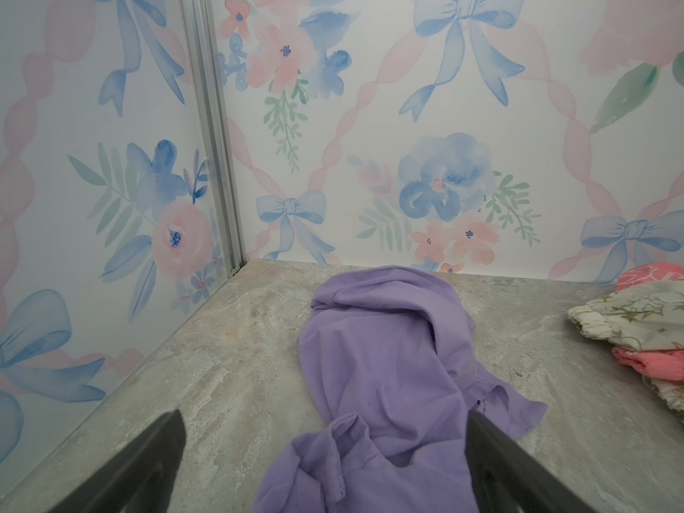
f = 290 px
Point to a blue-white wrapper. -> I can't see the blue-white wrapper here.
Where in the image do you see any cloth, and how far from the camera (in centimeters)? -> (385, 362), 25.3 cm
